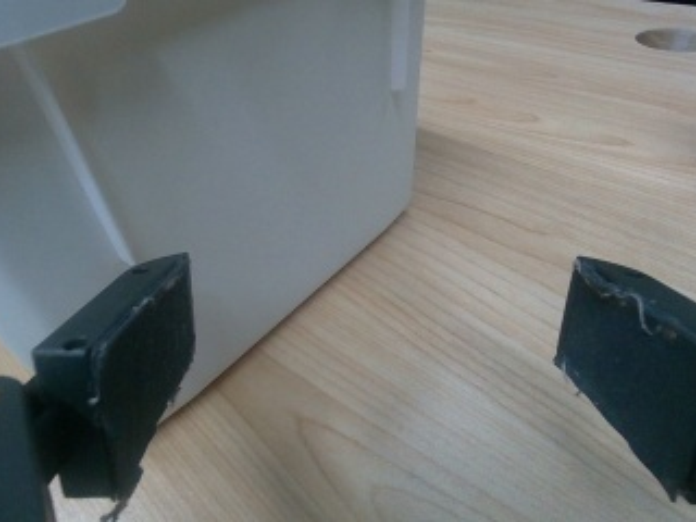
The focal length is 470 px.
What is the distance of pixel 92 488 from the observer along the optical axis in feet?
0.213

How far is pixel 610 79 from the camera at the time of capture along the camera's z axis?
1.024 ft

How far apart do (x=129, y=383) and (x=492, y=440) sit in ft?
0.362

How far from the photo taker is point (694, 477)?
6.7 cm

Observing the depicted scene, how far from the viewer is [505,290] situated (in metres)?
0.184

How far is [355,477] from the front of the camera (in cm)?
13.5

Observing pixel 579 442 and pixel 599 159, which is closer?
pixel 579 442

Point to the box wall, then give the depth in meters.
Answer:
(229,131), 0.117 meters

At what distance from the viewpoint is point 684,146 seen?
0.817 ft

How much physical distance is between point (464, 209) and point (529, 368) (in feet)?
0.285

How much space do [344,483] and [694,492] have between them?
89 mm

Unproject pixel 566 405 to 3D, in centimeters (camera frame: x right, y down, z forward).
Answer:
(6.7, 4.5, 14.8)

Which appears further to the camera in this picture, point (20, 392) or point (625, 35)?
point (625, 35)

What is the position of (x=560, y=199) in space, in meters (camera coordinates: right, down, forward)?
(0.099, -0.029, 0.223)

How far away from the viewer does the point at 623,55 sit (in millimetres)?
339

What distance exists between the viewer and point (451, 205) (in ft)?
0.738

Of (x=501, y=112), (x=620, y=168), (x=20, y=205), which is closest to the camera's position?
(x=20, y=205)

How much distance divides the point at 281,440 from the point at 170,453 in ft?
0.113
